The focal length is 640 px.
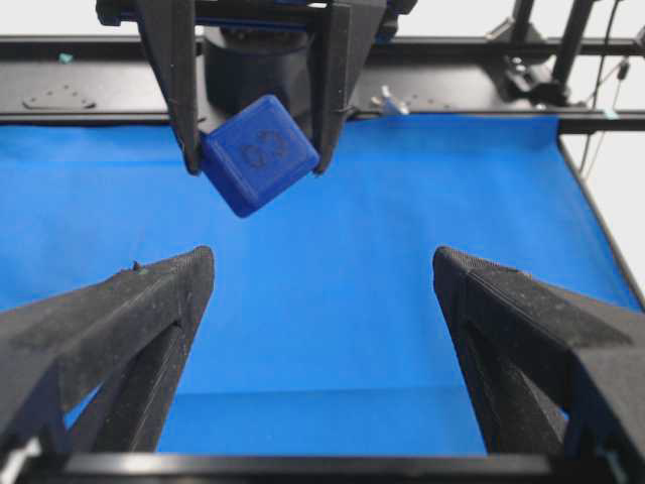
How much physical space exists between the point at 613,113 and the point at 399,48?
0.852ft

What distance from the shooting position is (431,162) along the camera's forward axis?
0.640m

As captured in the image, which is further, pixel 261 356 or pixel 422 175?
pixel 422 175

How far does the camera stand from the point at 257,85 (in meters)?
0.616

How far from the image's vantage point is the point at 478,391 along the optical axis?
13.3cm

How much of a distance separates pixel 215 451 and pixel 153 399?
31.3cm

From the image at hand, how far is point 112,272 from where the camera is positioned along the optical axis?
0.525m

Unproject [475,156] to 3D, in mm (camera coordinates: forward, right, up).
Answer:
(649, 166, 82)

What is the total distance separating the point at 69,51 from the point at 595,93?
24.29 inches

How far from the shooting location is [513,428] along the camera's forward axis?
0.405 feet

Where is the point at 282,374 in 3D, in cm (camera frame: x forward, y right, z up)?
(46.5, -2.1, -9.9)

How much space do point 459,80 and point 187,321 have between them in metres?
0.671

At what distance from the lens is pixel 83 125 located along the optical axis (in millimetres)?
656

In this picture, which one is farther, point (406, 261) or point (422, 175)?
point (422, 175)

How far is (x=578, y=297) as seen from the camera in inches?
4.56

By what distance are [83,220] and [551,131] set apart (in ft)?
1.542

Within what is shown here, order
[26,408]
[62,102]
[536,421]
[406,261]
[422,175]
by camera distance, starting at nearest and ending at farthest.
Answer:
[26,408]
[536,421]
[406,261]
[422,175]
[62,102]

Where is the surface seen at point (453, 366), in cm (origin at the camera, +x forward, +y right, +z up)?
(47.4, 10.5, -9.5)

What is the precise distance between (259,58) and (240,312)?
0.803 feet

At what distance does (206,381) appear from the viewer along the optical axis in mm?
459

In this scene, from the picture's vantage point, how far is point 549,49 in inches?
31.43

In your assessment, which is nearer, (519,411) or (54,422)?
(54,422)

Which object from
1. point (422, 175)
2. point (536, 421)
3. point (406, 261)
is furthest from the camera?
point (422, 175)
